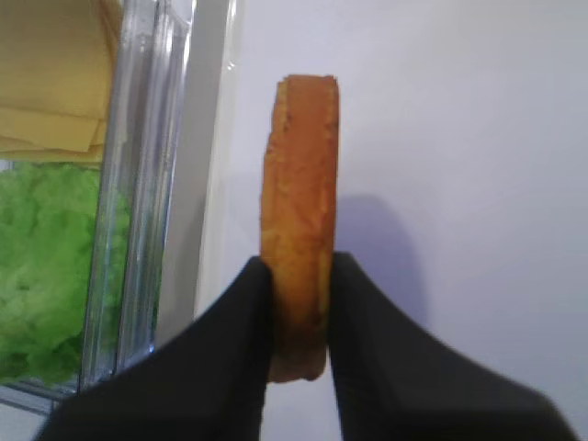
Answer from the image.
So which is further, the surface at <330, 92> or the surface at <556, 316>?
The surface at <556, 316> is farther.
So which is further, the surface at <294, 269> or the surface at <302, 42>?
The surface at <302, 42> is farther.
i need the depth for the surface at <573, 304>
It's roughly 207 millimeters from the lens.
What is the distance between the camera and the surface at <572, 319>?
I'd say 207 millimeters.
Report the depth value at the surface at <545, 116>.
The camera is 213 millimeters from the surface at <545, 116>.
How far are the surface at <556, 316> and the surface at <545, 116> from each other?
Roughly 93 millimeters.
